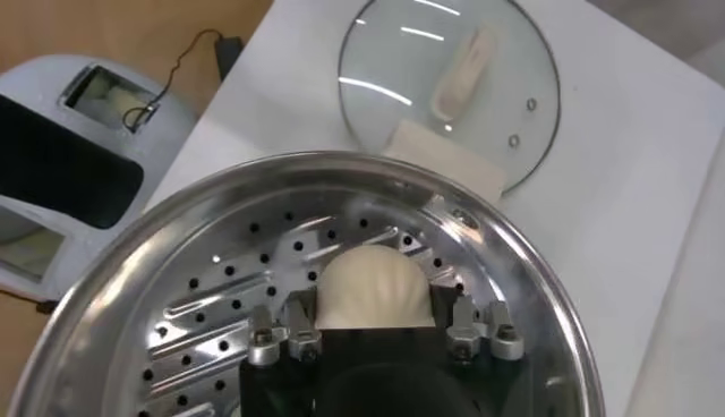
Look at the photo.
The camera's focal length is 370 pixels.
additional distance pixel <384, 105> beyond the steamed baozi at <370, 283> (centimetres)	21.7
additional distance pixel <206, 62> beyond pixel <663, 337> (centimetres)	69.8
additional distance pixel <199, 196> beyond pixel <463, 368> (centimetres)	8.1
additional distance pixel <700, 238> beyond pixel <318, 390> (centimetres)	34.0
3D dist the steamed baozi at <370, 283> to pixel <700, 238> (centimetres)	49.7
